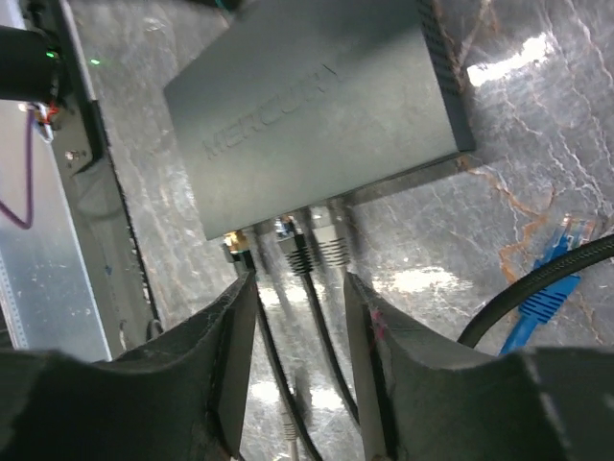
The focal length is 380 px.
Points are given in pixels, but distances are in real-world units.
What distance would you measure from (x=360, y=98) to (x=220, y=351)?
0.376ft

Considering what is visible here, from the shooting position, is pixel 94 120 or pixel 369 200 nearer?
pixel 369 200

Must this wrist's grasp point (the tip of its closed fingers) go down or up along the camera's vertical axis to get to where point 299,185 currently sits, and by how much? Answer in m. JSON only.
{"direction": "up", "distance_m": 0.043}

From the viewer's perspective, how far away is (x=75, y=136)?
359 mm

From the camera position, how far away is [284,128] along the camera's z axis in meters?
0.180

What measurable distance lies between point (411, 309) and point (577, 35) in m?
0.127

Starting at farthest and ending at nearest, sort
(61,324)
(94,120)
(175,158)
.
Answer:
1. (61,324)
2. (94,120)
3. (175,158)

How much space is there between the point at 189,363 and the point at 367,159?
11.3 centimetres

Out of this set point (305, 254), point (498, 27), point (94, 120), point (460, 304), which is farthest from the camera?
point (94, 120)

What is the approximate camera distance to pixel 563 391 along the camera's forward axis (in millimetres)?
32

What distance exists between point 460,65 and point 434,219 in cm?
6.4

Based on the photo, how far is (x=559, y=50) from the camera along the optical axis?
0.425 feet

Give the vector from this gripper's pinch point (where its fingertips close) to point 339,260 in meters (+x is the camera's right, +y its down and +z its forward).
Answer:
(0.020, -0.005, 0.053)

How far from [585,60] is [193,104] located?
0.185m

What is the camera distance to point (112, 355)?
0.420m

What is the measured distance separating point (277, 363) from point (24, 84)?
332mm

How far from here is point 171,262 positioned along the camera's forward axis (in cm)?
31.3

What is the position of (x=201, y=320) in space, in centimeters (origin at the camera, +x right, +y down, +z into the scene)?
(-2.7, 2.3, 9.7)

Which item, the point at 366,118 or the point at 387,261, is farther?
the point at 387,261

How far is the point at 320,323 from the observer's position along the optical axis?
8.42 inches

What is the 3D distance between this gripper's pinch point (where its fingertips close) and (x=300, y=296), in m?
0.082

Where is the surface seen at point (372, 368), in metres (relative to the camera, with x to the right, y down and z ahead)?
(0.015, 0.031, 0.086)

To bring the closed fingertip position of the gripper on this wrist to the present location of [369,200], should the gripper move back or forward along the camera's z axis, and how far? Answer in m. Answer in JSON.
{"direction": "forward", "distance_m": 0.038}

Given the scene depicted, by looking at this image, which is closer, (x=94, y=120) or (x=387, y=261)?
(x=387, y=261)

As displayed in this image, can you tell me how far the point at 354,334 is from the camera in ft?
0.374

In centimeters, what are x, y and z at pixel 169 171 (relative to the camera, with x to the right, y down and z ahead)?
(-10.5, -4.6, 29.0)

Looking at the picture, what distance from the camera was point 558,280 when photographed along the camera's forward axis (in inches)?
5.22
